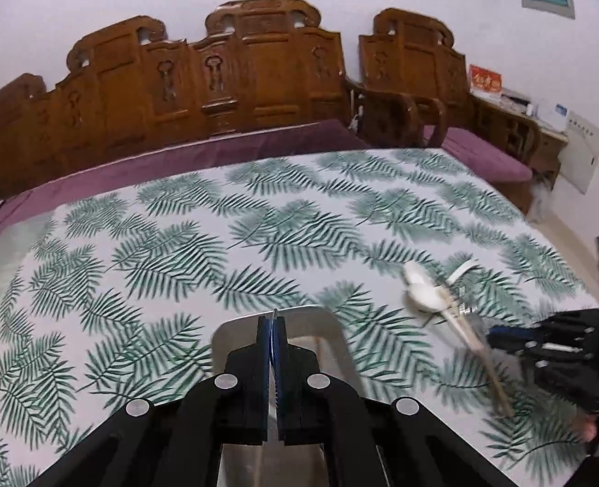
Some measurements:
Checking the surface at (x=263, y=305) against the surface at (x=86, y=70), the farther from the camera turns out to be the surface at (x=86, y=70).
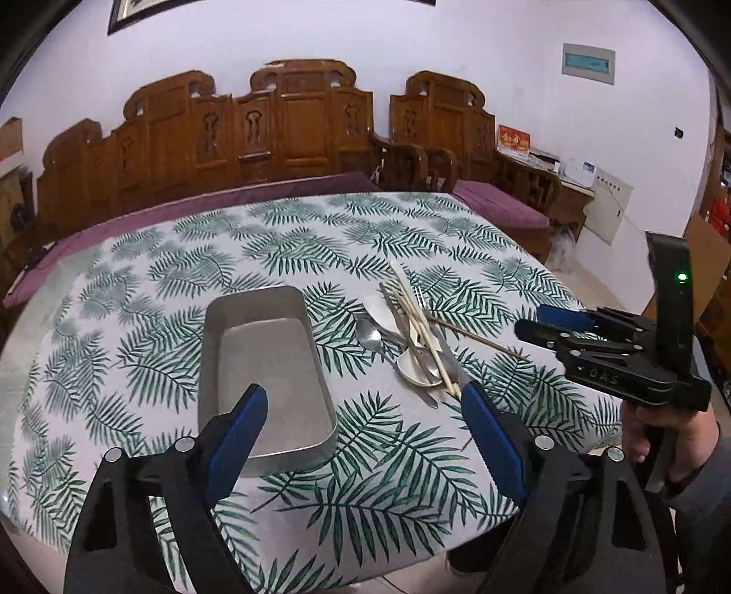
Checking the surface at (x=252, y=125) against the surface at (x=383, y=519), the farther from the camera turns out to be the surface at (x=252, y=125).
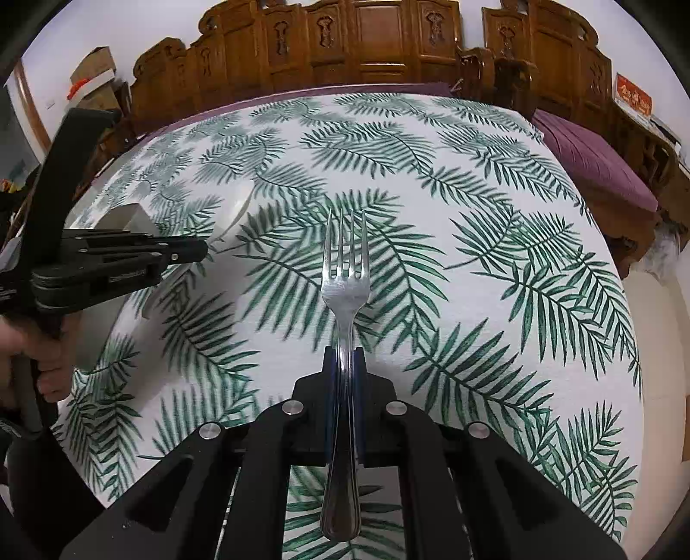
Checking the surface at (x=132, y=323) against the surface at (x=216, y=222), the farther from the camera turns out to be the surface at (x=216, y=222).
